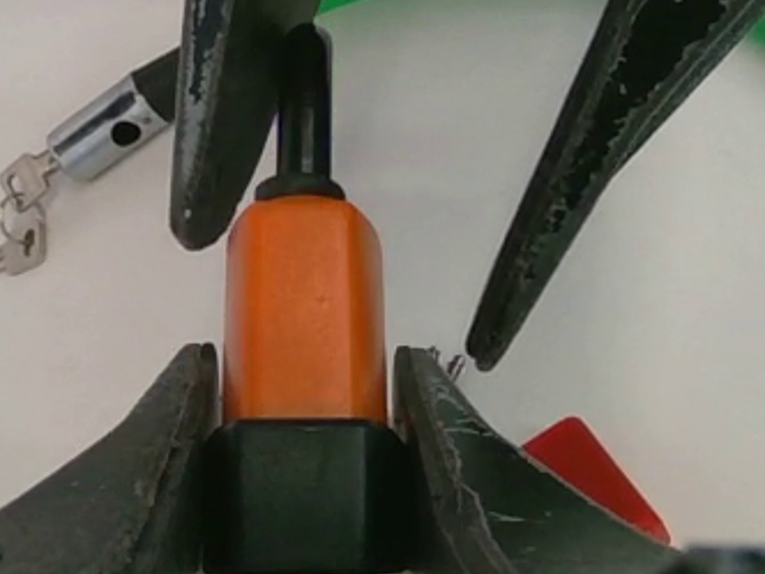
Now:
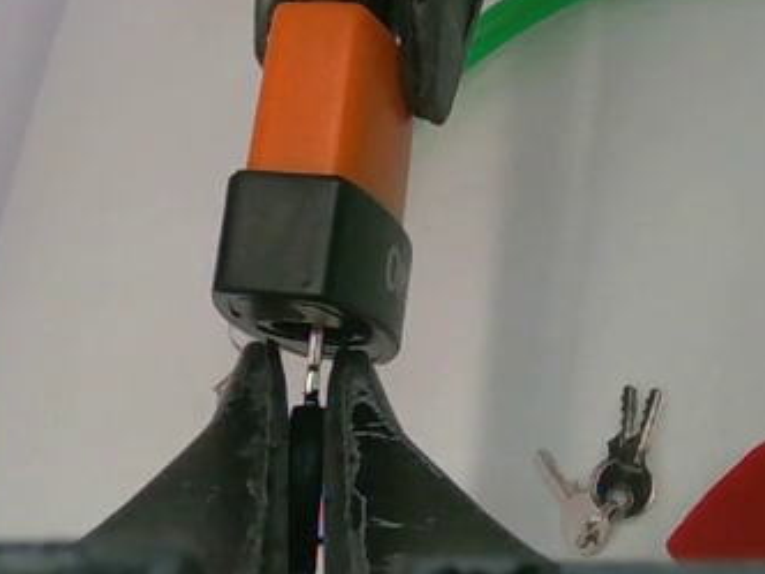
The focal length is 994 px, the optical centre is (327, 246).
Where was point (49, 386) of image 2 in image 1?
out of view
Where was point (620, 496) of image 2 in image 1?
hidden
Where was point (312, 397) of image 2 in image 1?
on the gripper
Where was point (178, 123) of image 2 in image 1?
out of view
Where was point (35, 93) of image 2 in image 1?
out of view
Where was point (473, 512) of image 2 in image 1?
on the gripper
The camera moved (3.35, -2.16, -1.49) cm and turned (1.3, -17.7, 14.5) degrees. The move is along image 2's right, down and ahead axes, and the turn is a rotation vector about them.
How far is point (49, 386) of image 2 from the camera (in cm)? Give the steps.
In image 1: out of view, so can't triangulate
Depth by eye ≈ 54.0 cm
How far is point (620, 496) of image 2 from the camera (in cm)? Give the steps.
In image 1: hidden, so can't triangulate
Depth by eye ≈ 24.0 cm
